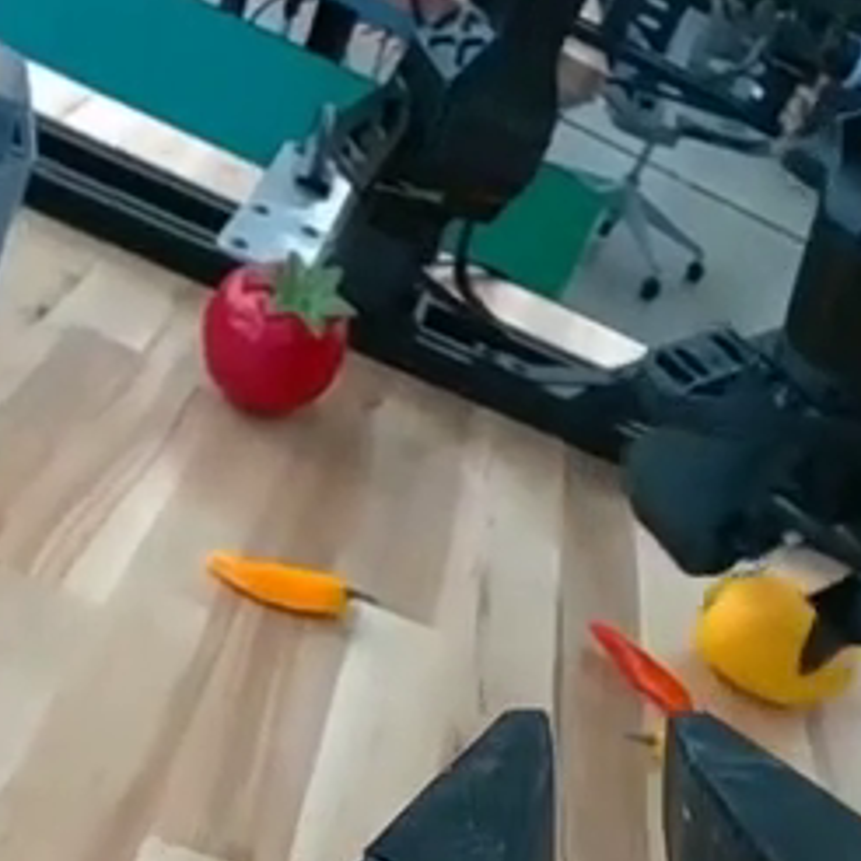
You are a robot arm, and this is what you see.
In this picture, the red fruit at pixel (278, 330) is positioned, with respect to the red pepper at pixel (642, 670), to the left.
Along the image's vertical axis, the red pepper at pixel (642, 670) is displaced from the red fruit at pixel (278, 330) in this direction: down.
